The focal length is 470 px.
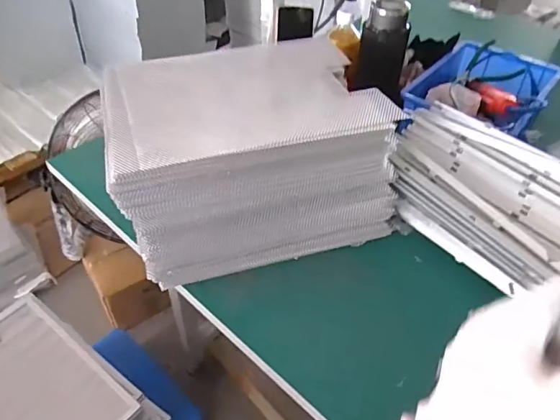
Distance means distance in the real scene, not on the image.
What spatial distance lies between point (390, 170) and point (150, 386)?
100.2 centimetres

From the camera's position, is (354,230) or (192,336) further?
(192,336)

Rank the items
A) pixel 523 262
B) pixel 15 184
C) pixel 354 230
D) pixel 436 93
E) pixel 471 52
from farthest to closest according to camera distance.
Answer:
pixel 15 184 > pixel 471 52 > pixel 436 93 > pixel 354 230 > pixel 523 262

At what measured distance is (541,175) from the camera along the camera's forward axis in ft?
2.026

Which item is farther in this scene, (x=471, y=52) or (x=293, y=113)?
(x=471, y=52)

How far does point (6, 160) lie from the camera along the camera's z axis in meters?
1.956

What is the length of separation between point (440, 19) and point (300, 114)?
88.5 cm

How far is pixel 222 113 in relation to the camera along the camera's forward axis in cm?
54.0

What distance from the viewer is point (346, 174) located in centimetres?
60.8

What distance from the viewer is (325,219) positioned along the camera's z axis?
64.4cm

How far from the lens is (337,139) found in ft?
1.868

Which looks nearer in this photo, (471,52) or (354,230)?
(354,230)

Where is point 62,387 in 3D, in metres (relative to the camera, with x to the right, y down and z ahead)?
(-0.400, 0.326, 0.865)

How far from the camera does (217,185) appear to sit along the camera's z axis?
0.544m

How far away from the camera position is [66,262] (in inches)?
68.88

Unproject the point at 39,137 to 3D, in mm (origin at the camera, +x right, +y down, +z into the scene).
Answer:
(-986, -296, 1927)

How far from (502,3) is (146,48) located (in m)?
1.714

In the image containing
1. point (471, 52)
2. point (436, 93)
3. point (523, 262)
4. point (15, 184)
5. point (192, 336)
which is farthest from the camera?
point (15, 184)

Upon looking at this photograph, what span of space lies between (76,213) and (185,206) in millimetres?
920

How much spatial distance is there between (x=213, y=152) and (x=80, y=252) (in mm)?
1082

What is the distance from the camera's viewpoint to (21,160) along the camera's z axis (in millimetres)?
1964

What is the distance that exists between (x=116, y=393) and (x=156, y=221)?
1.429 ft

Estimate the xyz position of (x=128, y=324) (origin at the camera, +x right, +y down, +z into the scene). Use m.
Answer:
(-0.454, 0.344, 1.410)
